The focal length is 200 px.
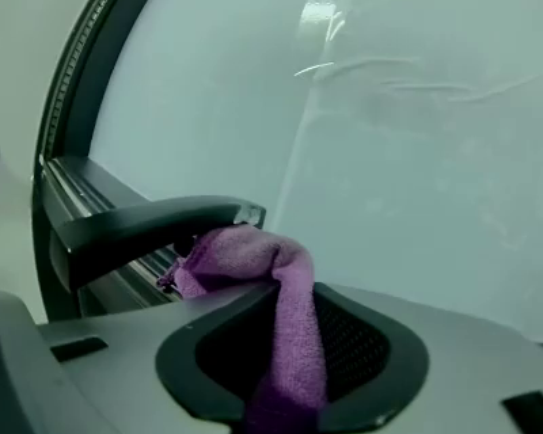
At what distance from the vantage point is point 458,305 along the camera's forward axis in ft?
0.44

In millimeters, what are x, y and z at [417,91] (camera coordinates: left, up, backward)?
(-115, 98, -118)

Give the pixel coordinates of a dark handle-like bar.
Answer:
(140, 221)

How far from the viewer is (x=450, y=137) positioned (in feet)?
0.38

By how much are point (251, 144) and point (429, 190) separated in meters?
0.16

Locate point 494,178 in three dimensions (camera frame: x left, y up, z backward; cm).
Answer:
(-17.6, 2.3, -10.4)

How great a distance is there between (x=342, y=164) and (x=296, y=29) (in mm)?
144

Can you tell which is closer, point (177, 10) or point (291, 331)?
point (291, 331)

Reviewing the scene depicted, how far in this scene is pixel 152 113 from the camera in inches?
9.23

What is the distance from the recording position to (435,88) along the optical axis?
0.11 meters

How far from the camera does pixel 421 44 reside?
0.10 metres

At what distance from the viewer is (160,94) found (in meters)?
0.23

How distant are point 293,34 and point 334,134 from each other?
0.11 meters

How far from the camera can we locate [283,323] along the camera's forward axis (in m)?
0.10

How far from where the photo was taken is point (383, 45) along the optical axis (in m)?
0.12

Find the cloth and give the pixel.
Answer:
(297,331)

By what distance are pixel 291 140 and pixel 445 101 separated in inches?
5.36

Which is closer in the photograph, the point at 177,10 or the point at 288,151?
the point at 288,151
